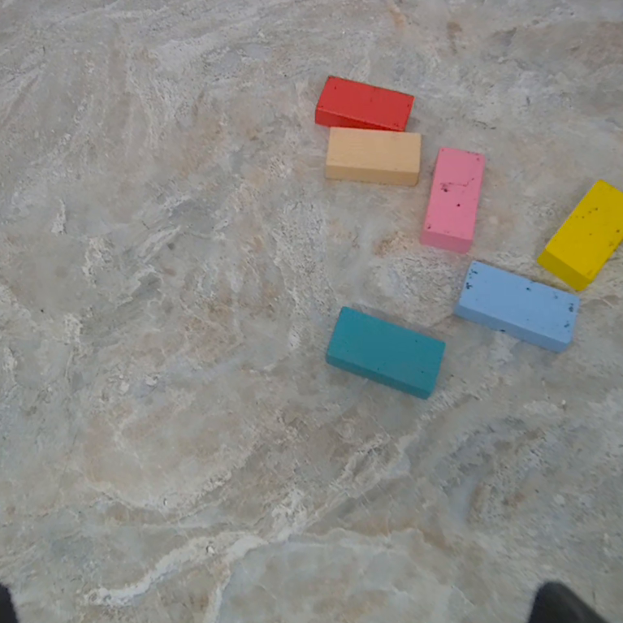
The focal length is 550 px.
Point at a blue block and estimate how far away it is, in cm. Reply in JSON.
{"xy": [503, 300], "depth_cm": 30.8}
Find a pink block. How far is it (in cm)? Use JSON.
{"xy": [460, 168], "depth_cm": 34.4}
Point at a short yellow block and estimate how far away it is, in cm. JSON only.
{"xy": [600, 222], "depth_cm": 32.1}
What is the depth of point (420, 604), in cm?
26.4
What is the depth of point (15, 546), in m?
0.29
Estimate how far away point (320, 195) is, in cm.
35.9
